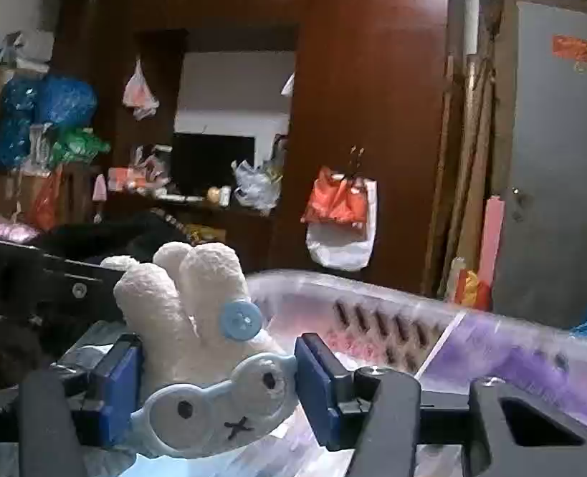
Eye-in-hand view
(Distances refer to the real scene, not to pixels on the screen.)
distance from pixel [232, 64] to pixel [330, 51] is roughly 0.99 m
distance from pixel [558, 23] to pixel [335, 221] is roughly 1.57 m
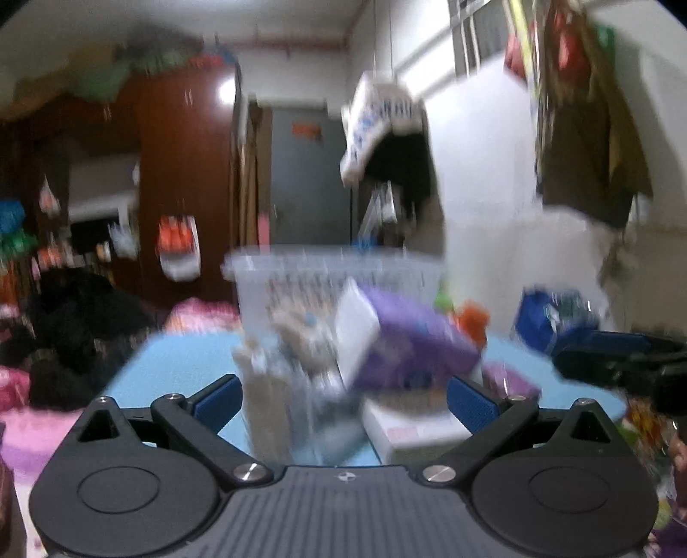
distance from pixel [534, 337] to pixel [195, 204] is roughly 2.39 m
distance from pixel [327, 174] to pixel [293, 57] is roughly 1.42 m
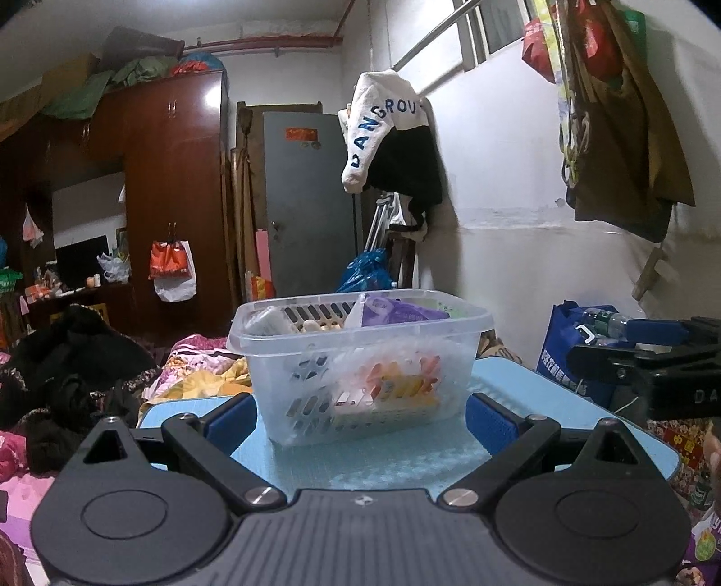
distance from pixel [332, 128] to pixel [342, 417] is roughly 2.82 m
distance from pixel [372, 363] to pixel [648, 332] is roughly 0.25 m
